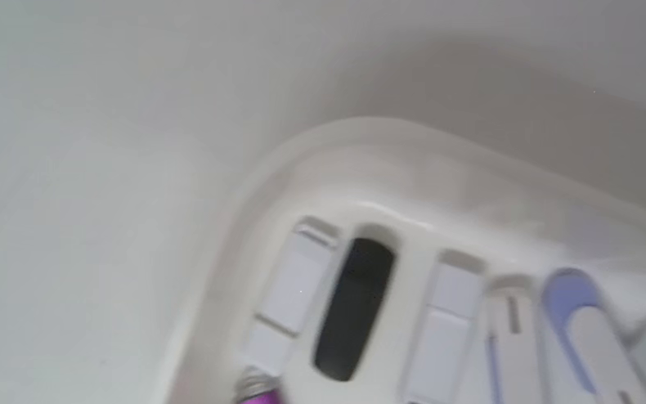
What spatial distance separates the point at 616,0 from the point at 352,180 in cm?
12.3

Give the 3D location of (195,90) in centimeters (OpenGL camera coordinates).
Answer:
(-5.2, 4.1, -22.0)

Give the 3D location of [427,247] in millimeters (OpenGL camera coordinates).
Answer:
(40, -18, -222)

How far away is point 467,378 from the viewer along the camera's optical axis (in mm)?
220

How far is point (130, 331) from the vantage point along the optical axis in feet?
0.691

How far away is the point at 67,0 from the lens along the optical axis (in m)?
0.219

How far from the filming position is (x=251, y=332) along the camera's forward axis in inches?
8.40

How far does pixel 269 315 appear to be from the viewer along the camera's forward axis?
21.4 centimetres

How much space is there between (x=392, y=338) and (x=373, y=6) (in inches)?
4.85

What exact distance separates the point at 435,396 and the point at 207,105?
0.139 meters

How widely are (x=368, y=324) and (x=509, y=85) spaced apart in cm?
10.4

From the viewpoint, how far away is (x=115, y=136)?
216 millimetres

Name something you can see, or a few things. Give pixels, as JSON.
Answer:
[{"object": "storage box", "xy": [185, 349]}]

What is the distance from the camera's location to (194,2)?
0.731 feet

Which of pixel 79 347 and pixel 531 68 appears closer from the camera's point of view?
pixel 79 347

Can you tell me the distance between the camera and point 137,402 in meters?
0.209
